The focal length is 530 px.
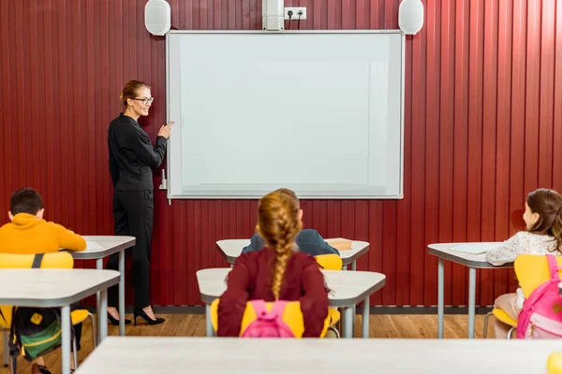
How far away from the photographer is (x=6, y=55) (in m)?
4.26

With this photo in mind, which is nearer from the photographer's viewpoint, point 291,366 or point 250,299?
point 291,366

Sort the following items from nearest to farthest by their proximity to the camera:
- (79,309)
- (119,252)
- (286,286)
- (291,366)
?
1. (291,366)
2. (286,286)
3. (79,309)
4. (119,252)

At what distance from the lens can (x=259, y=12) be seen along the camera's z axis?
4227 millimetres

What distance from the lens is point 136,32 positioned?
4211 millimetres

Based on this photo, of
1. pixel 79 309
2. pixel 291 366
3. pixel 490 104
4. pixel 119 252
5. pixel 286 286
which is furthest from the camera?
pixel 490 104

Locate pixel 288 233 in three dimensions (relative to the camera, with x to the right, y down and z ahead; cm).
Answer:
(3, 18, 207)

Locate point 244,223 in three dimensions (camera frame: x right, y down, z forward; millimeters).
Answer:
(-298, 298, 4305)

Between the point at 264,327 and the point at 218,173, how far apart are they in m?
2.65

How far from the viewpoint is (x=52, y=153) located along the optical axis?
4301 mm

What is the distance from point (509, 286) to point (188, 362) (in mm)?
3724

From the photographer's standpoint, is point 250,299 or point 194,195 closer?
point 250,299

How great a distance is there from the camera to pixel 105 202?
4.32 metres

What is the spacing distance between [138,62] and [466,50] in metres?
2.60

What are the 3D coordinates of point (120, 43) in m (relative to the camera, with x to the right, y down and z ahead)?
(-1.27, -1.14, 4.22)

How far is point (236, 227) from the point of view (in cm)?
430

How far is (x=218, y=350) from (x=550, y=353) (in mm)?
827

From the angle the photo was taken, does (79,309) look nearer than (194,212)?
Yes

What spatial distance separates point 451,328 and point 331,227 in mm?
1178

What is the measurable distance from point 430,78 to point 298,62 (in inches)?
41.5

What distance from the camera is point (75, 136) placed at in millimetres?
4289

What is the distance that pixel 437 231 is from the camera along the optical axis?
4.33 meters

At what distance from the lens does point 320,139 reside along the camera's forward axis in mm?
4270
